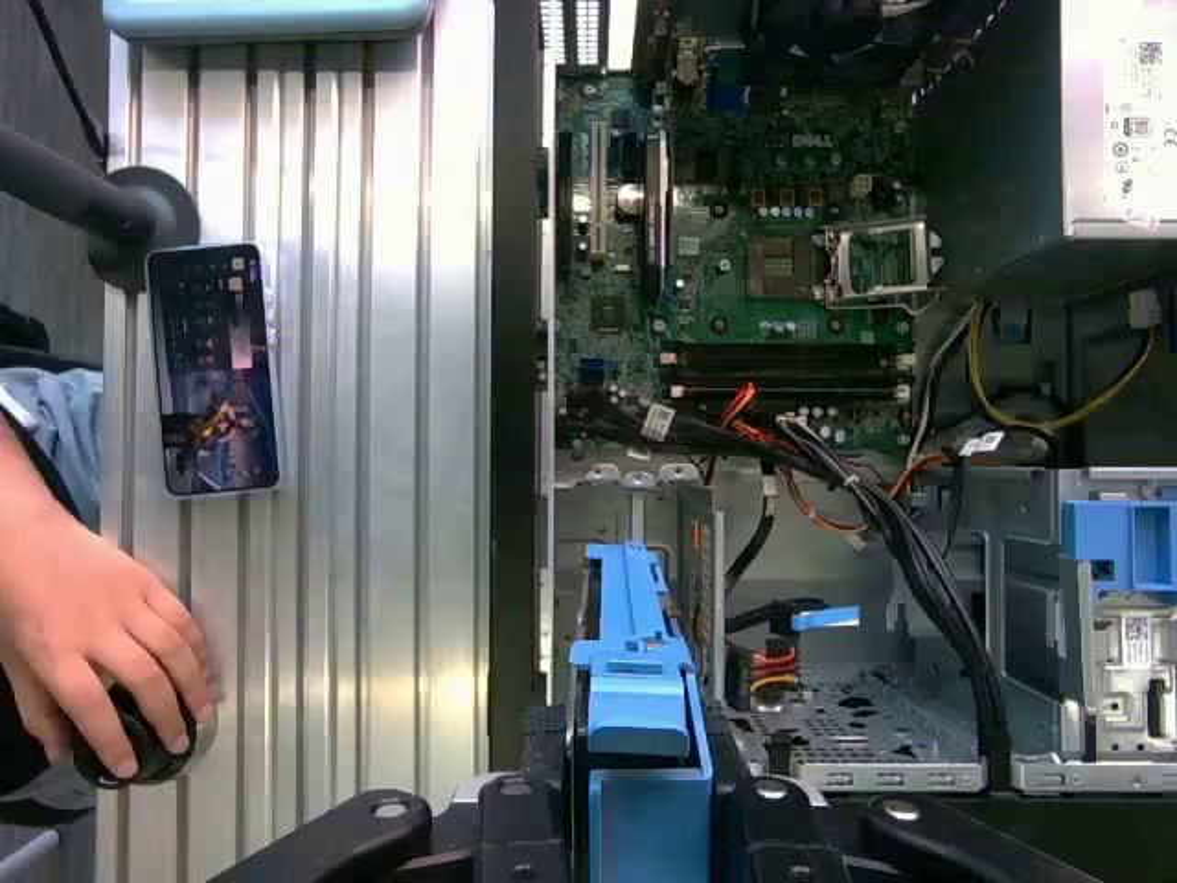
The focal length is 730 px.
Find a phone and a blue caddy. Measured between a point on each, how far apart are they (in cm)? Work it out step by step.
Phone: pixel (217, 368), depth ~ 47.5 cm
Blue caddy: pixel (635, 699), depth ~ 12.4 cm
Gap in the image plane ~ 26.6 cm
Depth gap = 47.5 - 12.4 = 35.1 cm
Straight-line distance = sqrt(gap in the image plane**2 + depth gap**2) = sqrt(26.6**2 + 35.1**2) = 44.0 cm
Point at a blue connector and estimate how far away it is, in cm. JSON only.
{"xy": [828, 619], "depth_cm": 30.5}
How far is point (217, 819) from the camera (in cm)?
47.8
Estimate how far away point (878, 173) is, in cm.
47.0
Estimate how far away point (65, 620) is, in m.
0.428
